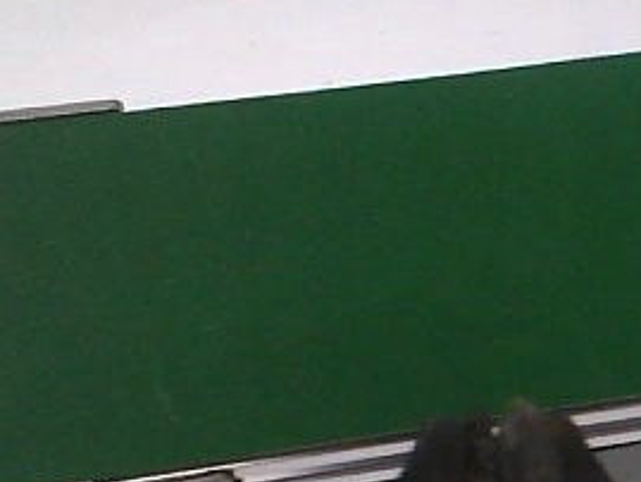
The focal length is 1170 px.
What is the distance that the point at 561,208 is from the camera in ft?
1.233

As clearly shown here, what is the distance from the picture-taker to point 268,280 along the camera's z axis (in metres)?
0.368

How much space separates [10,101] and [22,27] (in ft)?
0.173

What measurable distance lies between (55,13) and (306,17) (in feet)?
0.394

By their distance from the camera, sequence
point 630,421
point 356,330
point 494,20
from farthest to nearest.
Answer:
point 494,20 → point 356,330 → point 630,421

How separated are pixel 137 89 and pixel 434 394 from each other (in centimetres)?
26.8

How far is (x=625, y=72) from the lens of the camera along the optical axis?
41.8 cm

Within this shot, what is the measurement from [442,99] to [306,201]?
6.7cm

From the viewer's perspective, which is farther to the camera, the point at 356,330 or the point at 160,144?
the point at 160,144

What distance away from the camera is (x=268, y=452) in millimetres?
327

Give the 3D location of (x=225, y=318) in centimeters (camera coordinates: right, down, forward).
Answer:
(-2.8, 2.3, 36.0)

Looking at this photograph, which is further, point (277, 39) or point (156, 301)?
point (277, 39)

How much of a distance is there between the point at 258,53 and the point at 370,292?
8.88 inches

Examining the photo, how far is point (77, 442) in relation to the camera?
1.102 ft

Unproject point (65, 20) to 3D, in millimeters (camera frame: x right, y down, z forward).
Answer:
(-120, -106, 585)

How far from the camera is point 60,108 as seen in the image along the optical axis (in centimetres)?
43.3

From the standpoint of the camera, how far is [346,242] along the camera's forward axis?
37.6 cm

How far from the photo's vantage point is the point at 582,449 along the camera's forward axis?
105 mm

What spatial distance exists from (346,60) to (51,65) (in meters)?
0.135

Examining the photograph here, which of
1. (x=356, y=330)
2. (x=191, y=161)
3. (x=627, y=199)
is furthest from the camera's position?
(x=191, y=161)

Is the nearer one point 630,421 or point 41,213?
point 630,421

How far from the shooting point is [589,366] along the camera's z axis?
13.10 inches

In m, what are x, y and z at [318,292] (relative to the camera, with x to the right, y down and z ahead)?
(-0.001, 0.016, 0.363)
